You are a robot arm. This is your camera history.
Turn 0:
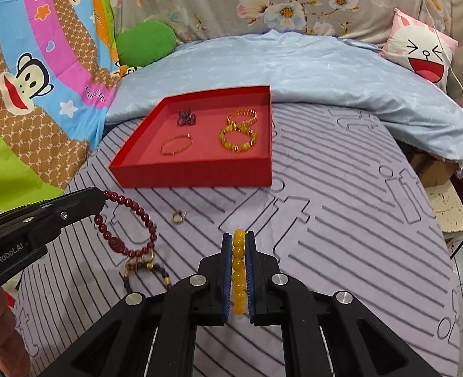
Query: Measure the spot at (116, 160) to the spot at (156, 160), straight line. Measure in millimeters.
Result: 74 mm.
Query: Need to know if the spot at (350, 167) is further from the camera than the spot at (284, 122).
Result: No.
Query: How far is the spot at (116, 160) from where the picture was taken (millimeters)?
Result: 293 mm.
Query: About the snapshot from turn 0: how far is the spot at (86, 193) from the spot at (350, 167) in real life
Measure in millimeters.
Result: 311 mm.
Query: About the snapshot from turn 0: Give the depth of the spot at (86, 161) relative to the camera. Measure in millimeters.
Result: 411 mm.
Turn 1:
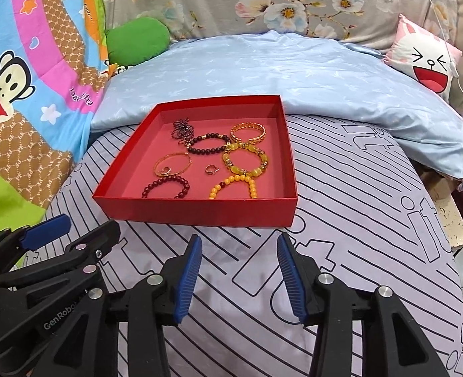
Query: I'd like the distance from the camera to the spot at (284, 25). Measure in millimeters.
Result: 798 mm.
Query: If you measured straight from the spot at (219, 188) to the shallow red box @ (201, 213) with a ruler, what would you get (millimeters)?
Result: 59 mm.
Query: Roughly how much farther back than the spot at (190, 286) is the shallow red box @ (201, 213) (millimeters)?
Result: 129 mm.
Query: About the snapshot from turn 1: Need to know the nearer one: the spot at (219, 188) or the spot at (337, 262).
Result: The spot at (337, 262).
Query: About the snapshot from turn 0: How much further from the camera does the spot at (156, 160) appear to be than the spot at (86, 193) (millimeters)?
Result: 227 mm.
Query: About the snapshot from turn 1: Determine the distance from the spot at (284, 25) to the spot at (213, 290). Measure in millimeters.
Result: 1152 mm.
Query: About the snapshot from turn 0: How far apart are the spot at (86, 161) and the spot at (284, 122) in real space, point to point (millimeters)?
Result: 456 mm.
